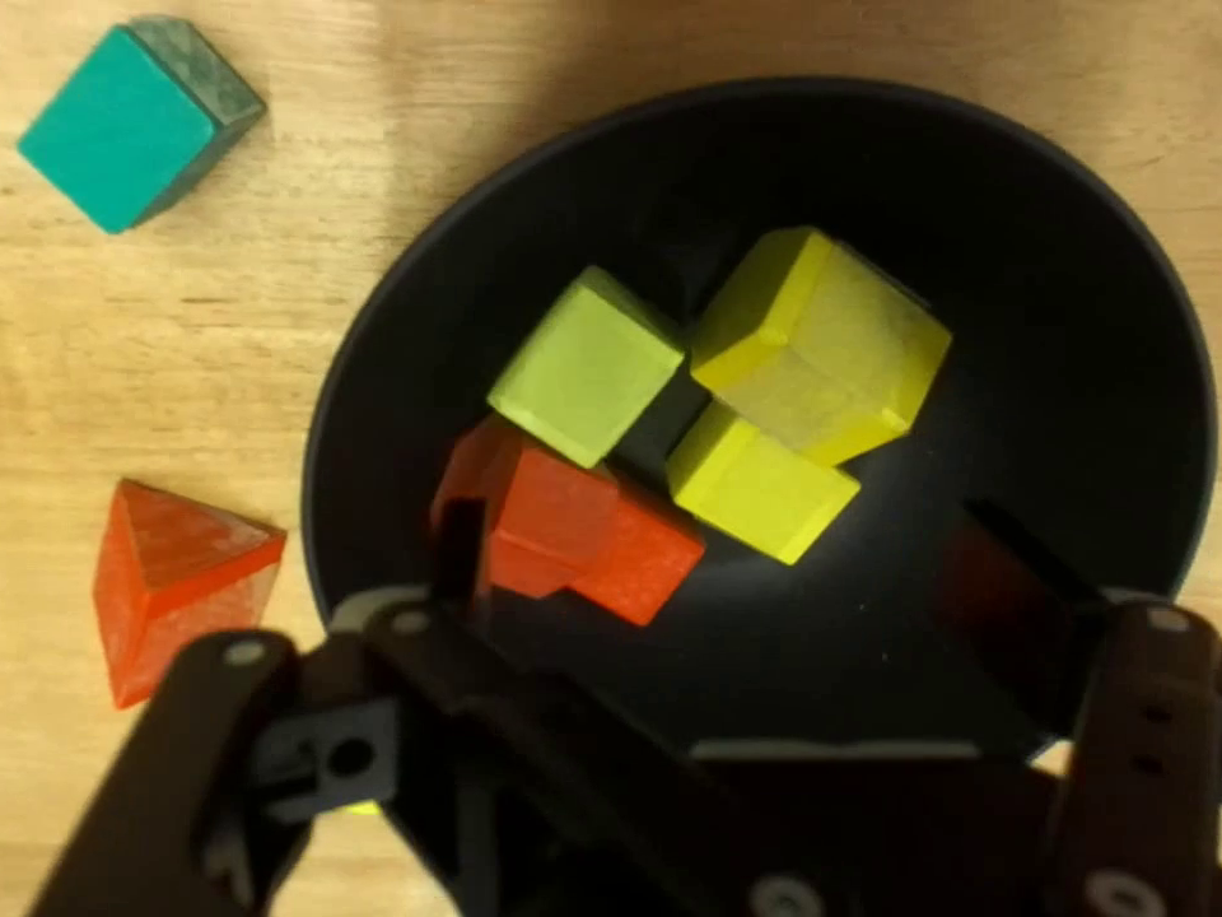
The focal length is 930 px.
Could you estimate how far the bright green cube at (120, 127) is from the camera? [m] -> about 0.173 m
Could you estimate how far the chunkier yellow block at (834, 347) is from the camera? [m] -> about 0.186 m
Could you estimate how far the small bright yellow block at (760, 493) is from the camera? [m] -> about 0.220 m
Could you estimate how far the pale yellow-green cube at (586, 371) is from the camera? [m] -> about 0.199 m
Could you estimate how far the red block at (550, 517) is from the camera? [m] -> about 0.208 m
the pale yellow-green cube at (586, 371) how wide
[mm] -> about 37 mm
